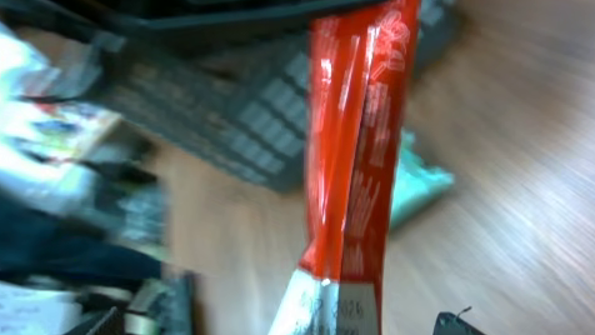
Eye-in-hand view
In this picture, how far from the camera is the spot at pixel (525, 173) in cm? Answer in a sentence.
In camera coordinates, the spot at pixel (525, 173) has a depth of 34.4 cm.
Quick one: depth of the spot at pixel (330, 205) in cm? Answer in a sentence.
As far as I can tell, the spot at pixel (330, 205) is 11.9 cm from the camera.
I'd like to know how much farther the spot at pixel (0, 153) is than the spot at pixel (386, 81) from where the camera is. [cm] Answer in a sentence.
The spot at pixel (0, 153) sits deeper in the scene than the spot at pixel (386, 81), by 212.1 cm.
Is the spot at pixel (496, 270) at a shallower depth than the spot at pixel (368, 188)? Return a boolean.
False
